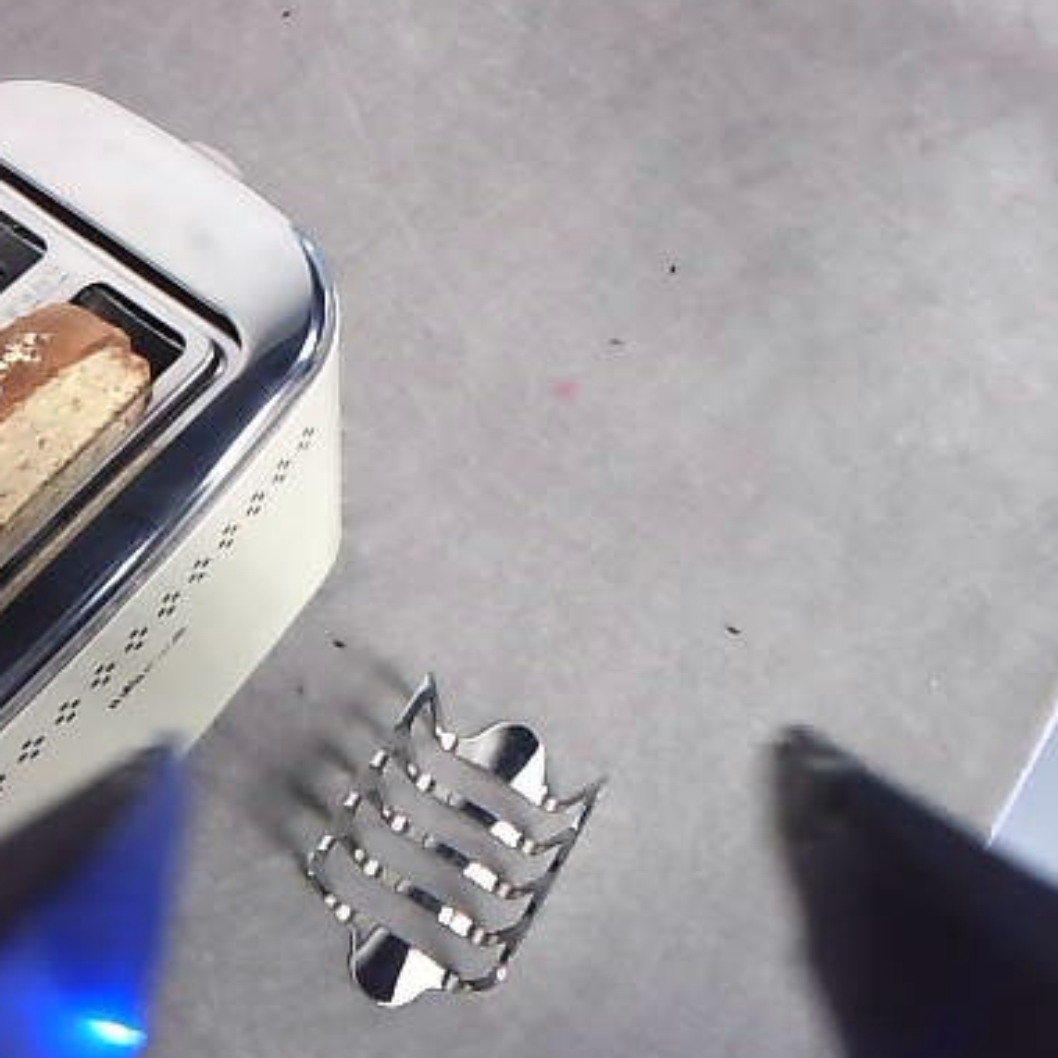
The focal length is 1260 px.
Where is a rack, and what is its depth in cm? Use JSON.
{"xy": [454, 840], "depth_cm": 48.7}
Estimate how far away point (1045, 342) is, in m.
0.61
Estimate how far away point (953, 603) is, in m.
0.55
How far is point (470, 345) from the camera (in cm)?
58.7
